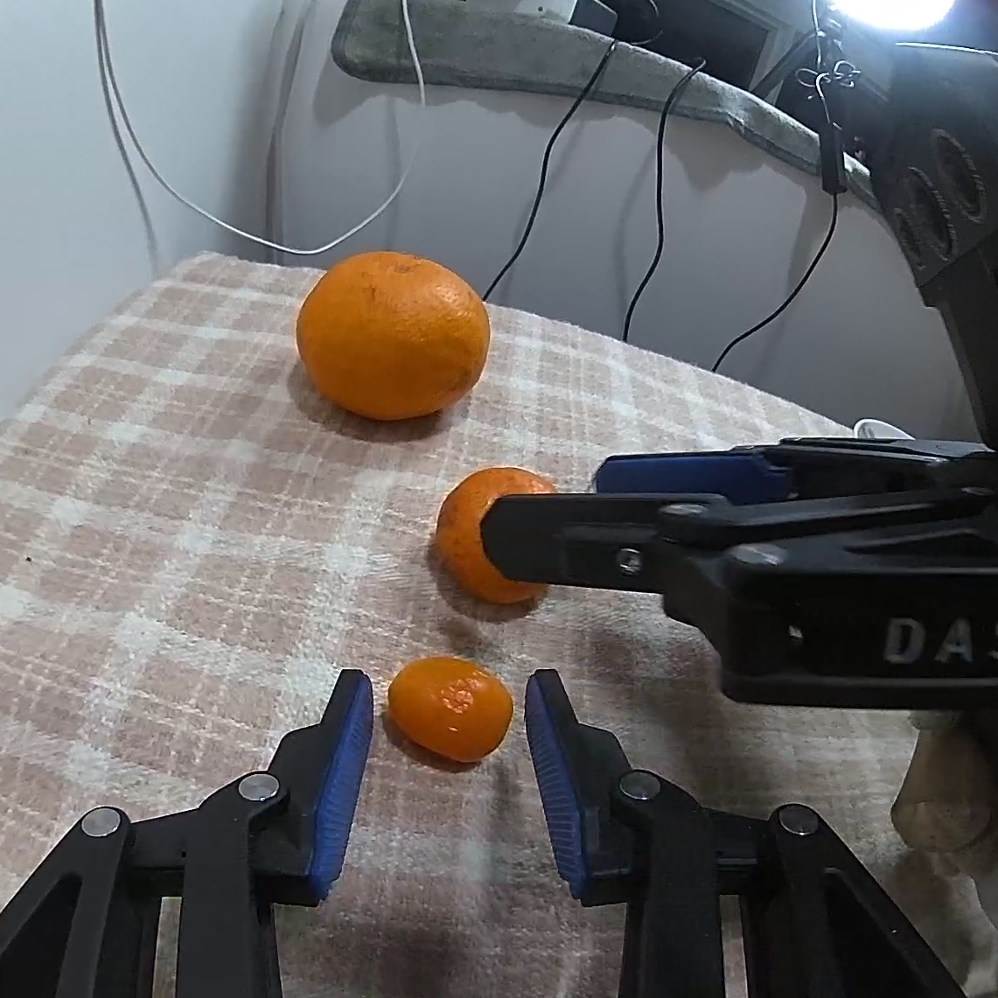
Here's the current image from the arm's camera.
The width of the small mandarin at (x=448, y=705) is three centimetres.
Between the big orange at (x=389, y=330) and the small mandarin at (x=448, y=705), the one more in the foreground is the small mandarin.
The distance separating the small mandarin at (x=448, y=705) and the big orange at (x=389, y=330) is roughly twelve centimetres.
